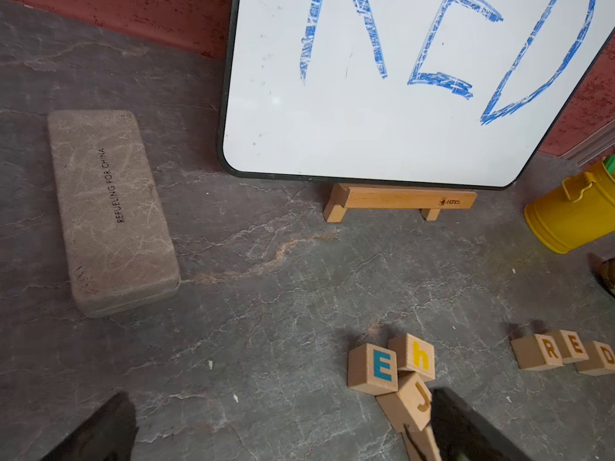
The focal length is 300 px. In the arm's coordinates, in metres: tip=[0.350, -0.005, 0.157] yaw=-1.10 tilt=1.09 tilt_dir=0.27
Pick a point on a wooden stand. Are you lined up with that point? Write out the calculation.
Wooden stand: at (350, 196)
Going straight down, the gripper lands at: (209, 427)
Gap right in the image ≈ 0.102 m
Gap up in the image ≈ 0.176 m
Image right, in the arm's axes = (cos(yaw), sin(yaw)) = (cos(-1.10), sin(-1.10)) = (0.454, -0.891)
Image up, in the arm's axes = (-sin(yaw), cos(yaw)) = (0.891, 0.454)
Move = gap right * image right + gap up * image up = 0.102 * (0.454, -0.891) + 0.176 * (0.891, 0.454) = (0.203, -0.011) m
Goal = tip + move = (0.350, -0.005) + (0.203, -0.011) = (0.553, -0.016) m
Length of the move = sqrt(0.203^2 + (-0.011)^2) = 0.203 m
Lined up (within 0.02 m)? 0.203 >= 0.02, so no
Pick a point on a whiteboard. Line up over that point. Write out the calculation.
Whiteboard: at (409, 75)
Going straight down, the gripper lands at: (209, 427)
Gap right in the image ≈ 0.121 m
Gap up in the image ≈ 0.245 m
Image right, in the arm's axes = (cos(yaw), sin(yaw)) = (cos(-1.10), sin(-1.10)) = (0.454, -0.891)
Image up, in the arm's axes = (-sin(yaw), cos(yaw)) = (0.891, 0.454)
Move = gap right * image right + gap up * image up = 0.121 * (0.454, -0.891) + 0.245 * (0.891, 0.454) = (0.273, 0.003) m
Goal = tip + move = (0.350, -0.005) + (0.273, 0.003) = (0.623, -0.002) m
Length of the move = sqrt(0.273^2 + 0.003^2) = 0.273 m
Lined up already (within 0.02 m)? 0.273 >= 0.02, so no
